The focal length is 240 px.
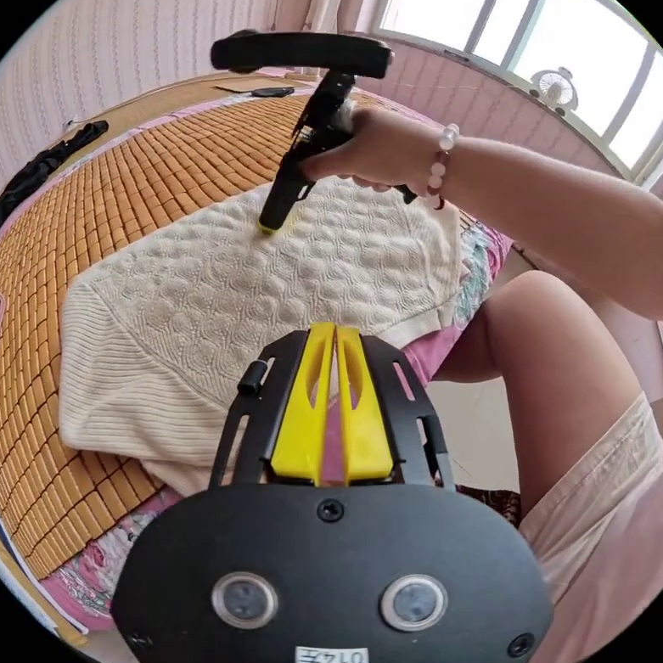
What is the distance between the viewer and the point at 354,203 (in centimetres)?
39.6

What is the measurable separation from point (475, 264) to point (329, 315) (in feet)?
1.208

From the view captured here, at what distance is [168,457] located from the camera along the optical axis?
0.216 meters

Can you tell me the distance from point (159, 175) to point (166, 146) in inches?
7.74

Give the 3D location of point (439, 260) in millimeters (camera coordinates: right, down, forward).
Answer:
(190, -125, 385)

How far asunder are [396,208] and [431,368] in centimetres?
29.6

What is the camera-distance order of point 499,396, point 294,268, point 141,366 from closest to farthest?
point 141,366, point 294,268, point 499,396

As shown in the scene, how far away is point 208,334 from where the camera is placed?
281 millimetres

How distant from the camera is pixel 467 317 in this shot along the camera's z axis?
0.422m

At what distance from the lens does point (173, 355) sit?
0.861 feet

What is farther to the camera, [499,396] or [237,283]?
[499,396]

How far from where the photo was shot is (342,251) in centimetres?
35.9

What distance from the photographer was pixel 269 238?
1.123 feet

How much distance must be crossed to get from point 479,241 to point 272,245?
0.477 m

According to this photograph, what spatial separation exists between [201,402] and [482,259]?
596 mm

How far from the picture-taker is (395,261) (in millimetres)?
368

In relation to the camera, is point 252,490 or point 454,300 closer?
point 252,490

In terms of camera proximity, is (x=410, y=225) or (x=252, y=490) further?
(x=410, y=225)

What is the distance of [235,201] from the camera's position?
0.359 m

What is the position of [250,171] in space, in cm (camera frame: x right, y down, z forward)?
(-20.0, -38.0, 48.1)

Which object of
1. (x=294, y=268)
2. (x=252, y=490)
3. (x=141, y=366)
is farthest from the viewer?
(x=294, y=268)

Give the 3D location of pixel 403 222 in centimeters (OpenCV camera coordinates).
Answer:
(13.1, -19.8, 39.8)

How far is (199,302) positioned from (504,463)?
1.523 meters
